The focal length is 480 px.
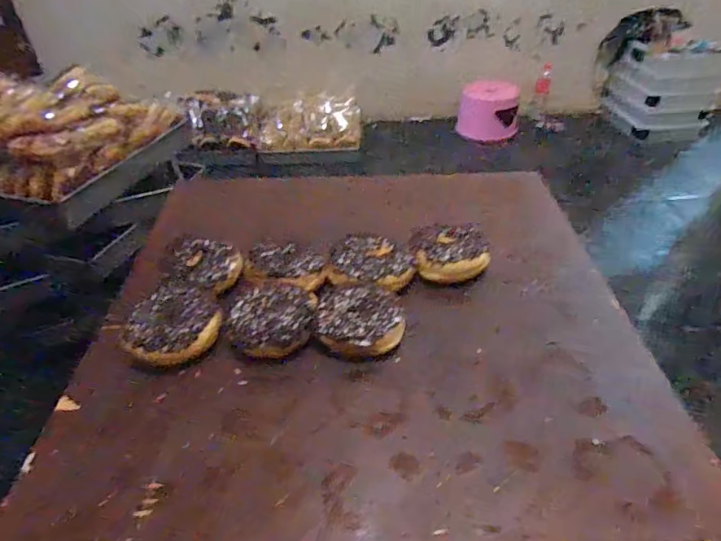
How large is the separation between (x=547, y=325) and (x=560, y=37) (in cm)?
197.6

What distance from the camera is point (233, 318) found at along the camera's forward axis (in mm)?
479

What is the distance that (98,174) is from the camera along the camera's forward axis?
0.924 m

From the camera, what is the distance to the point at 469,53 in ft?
6.919

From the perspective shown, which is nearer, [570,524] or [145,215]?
[570,524]

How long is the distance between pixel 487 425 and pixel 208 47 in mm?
2111

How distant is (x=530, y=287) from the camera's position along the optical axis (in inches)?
21.77

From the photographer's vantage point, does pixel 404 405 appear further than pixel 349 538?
Yes

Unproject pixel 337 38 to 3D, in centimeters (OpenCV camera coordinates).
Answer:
(-9.1, -95.3, 203.4)

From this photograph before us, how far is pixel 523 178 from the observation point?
2.399ft

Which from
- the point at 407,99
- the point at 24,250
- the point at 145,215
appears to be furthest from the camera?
the point at 407,99

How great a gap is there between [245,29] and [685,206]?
179.6cm

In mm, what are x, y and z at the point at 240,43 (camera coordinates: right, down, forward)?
(-497, -944, 2073)

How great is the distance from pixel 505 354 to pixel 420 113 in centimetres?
192.7

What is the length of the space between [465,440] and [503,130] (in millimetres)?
1827

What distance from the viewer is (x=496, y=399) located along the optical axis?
0.431 meters

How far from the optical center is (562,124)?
2.169m

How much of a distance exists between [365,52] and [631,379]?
1924mm

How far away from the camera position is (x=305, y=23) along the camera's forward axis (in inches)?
79.44

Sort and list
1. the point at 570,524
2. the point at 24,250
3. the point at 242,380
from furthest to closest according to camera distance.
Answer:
the point at 24,250, the point at 242,380, the point at 570,524

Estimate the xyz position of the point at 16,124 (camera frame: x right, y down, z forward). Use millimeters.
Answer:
(-579, -245, 843)

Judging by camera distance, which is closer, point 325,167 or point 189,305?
point 189,305

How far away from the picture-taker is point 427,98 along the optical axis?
2.184 m
